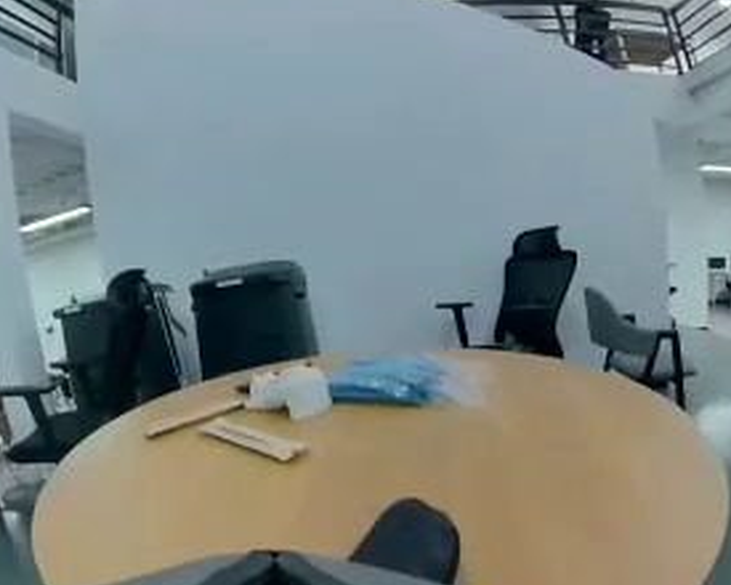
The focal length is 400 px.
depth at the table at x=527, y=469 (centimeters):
41
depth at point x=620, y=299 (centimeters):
252
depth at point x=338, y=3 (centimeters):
238
